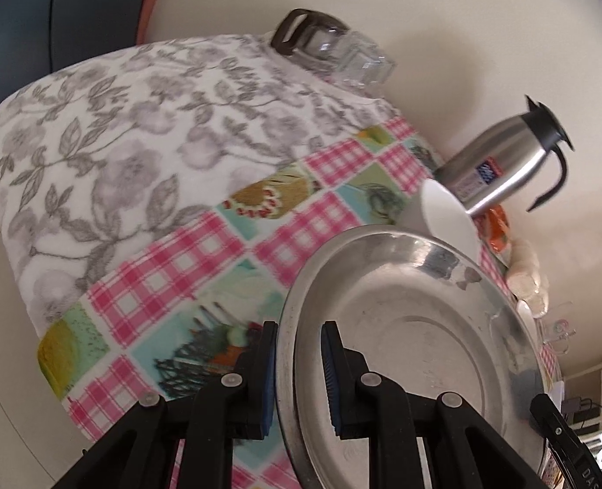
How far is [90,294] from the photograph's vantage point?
139 millimetres

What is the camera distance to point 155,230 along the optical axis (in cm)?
18.4

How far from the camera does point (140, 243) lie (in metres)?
0.174

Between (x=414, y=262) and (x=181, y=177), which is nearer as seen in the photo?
(x=414, y=262)

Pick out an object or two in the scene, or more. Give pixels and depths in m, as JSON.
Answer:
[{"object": "steel plate", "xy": [420, 354], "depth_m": 0.162}, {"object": "grey floral cloth", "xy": [123, 144], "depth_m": 0.203}]

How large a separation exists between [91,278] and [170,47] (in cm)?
38.3

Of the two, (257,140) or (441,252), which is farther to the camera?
(257,140)

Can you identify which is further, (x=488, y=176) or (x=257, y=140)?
(x=488, y=176)

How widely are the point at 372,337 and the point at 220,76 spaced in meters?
0.371

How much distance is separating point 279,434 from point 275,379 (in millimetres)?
97

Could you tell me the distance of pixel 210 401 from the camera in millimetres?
64

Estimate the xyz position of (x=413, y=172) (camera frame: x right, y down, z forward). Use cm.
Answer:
(18.6, -12.2, 40.8)

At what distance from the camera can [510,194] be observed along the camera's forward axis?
37.8cm

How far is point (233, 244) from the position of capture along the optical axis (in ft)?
0.688

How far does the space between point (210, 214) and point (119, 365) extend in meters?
0.137

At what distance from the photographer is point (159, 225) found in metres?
0.188

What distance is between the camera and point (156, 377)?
13.7 cm

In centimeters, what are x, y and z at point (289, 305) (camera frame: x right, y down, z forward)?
(-0.5, 2.7, 11.9)
